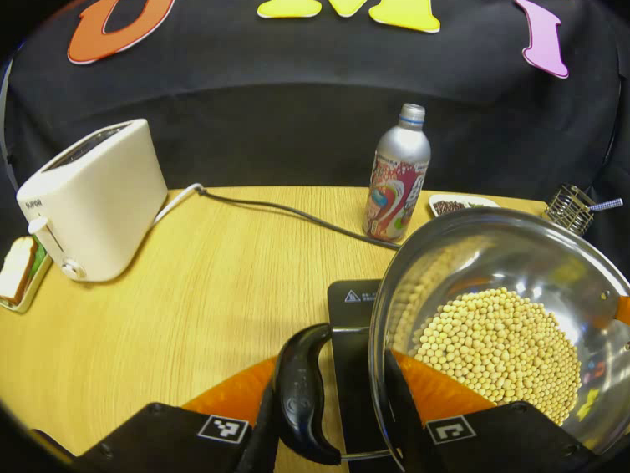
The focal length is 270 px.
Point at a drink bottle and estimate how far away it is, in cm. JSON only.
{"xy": [398, 174], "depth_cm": 26.5}
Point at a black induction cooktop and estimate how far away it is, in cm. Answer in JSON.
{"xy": [352, 301], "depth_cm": 19.7}
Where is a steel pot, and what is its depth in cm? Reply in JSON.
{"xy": [565, 274], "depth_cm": 19.9}
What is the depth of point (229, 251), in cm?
30.4
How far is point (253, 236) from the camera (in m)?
0.328
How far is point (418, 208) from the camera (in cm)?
40.0
